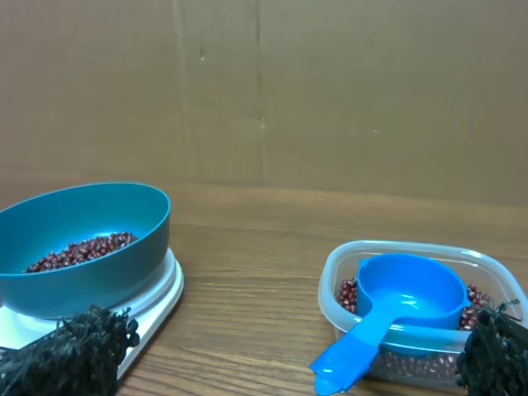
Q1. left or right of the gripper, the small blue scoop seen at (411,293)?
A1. right

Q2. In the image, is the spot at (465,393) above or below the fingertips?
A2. below

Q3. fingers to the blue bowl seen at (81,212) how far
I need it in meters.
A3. 0.386 meters

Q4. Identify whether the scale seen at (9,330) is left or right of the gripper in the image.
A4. left

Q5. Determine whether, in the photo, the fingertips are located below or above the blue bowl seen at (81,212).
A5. below

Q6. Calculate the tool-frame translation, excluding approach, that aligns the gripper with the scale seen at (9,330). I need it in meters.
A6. 0.257 meters to the left, then 0.165 meters down

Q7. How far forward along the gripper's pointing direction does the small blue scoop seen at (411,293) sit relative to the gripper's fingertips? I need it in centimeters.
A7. 18.9 centimeters

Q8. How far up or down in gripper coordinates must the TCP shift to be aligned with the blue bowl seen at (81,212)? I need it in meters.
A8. 0.109 meters down

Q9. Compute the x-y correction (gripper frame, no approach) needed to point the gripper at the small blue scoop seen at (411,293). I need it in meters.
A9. 0.101 meters to the right, then 0.145 meters down

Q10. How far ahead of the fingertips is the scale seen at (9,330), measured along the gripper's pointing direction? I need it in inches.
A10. 6.3 inches

